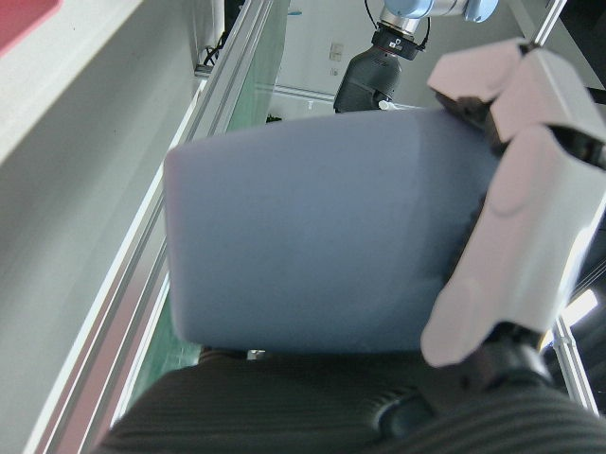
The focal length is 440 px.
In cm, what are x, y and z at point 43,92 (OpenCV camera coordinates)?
(-28.3, -15.0, 47.5)

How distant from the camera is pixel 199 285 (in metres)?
0.130

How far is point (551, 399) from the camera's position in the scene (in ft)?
0.260

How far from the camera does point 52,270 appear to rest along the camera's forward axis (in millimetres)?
549

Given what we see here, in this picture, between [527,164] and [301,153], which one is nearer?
[527,164]

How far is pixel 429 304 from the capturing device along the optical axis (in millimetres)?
118

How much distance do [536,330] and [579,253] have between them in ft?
0.058

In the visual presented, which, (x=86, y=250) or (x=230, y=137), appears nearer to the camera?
(x=230, y=137)

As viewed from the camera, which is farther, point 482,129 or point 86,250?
point 86,250

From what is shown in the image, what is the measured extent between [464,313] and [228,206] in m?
0.066

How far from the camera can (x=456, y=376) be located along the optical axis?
0.090 m

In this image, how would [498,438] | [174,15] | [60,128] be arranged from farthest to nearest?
[174,15], [60,128], [498,438]

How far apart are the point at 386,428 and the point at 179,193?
0.082 meters

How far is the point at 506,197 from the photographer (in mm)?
89

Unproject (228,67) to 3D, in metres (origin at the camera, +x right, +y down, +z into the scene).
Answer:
(-0.100, -0.217, 0.584)

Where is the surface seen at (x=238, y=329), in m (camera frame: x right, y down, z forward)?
(-0.019, 0.028, 0.125)

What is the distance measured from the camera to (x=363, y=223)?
0.129 meters

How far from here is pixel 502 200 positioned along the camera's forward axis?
0.296 feet

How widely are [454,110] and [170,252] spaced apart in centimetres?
9.5

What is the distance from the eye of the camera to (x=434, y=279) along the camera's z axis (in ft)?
0.379

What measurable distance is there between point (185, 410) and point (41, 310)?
534 millimetres

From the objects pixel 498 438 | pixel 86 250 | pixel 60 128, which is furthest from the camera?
pixel 86 250

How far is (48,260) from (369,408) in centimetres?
55.3
